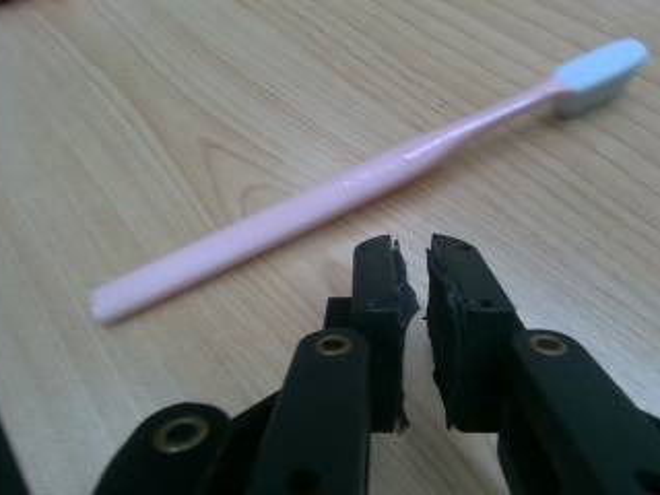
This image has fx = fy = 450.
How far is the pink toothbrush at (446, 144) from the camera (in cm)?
13.9
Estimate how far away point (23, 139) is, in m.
0.18
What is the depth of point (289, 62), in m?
0.18
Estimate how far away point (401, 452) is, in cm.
11.2
